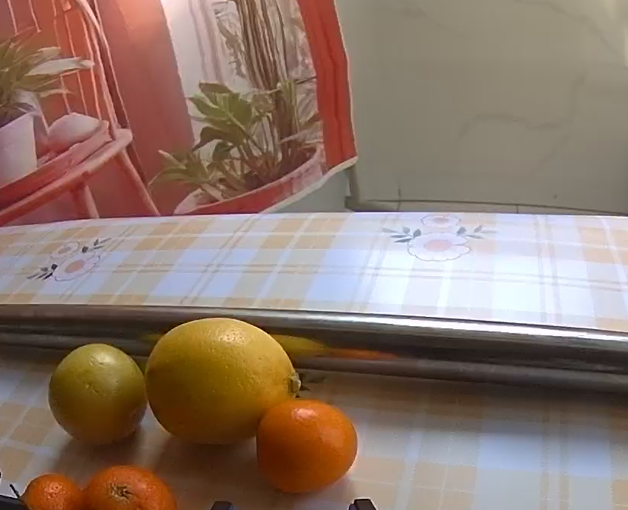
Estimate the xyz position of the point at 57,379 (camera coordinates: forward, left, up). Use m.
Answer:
(0.232, 0.115, -0.052)

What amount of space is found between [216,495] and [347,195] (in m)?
1.109

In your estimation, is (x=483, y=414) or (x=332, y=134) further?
(x=332, y=134)

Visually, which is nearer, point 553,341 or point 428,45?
point 553,341

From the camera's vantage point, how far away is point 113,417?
9.02 inches

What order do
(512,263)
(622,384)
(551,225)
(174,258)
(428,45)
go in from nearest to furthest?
(622,384), (512,263), (551,225), (174,258), (428,45)

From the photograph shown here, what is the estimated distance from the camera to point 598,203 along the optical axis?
1261 millimetres

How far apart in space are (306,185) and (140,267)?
76.6 centimetres

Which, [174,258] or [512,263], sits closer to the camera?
[512,263]

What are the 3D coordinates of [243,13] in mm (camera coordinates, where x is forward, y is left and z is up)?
(927, 116, 428)

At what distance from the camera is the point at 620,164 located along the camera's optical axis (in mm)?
1198

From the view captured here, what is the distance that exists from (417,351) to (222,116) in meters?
0.803

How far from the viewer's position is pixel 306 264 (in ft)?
1.155

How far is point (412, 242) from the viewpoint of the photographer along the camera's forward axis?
0.358 metres

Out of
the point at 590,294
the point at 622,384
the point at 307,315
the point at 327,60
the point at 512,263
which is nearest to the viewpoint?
the point at 622,384

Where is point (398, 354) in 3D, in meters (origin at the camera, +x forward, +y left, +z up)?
(0.240, -0.037, -0.042)

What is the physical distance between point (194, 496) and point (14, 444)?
0.379 feet

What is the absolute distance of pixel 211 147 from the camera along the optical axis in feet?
3.172

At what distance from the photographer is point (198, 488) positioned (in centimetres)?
21.7

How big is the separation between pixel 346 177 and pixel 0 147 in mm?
751

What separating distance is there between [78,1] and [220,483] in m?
0.752

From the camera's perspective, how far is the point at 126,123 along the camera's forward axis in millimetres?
840

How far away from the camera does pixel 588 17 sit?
3.450 feet
